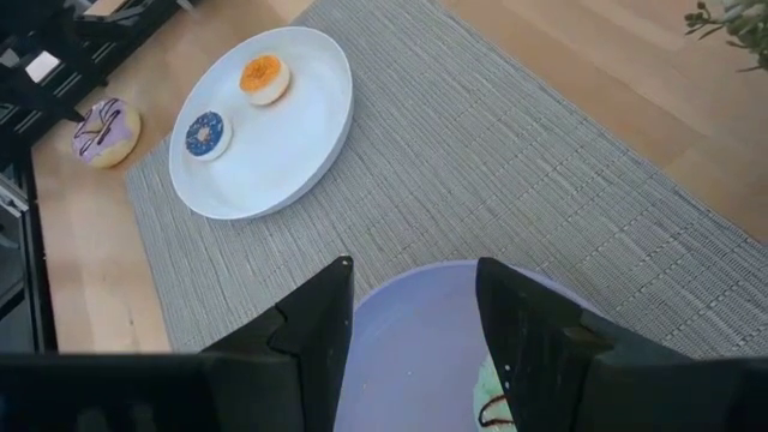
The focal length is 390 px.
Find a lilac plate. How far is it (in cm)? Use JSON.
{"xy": [417, 348], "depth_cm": 24.8}
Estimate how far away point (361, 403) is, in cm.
24.7
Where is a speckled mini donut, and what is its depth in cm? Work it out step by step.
Position in the image: (105, 138)
Endpoints: (87, 162), (128, 105)
Apparent size = sqrt((128 - 87)^2 + (162 - 105)^2) = 70 px
Real size ≈ 7.8 cm
Distance from the camera = focal length * real size / apparent size = 390 * 7.8 / 70 = 43.5 cm
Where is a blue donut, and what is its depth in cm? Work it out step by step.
Position in the image: (207, 127)
Endpoints: (188, 150), (221, 117)
Apparent size = sqrt((221 - 188)^2 + (150 - 117)^2) = 47 px
Real size ≈ 4.5 cm
Distance from the camera = focal length * real size / apparent size = 390 * 4.5 / 47 = 37.3 cm
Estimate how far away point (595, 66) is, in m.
0.28
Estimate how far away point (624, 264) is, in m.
0.23
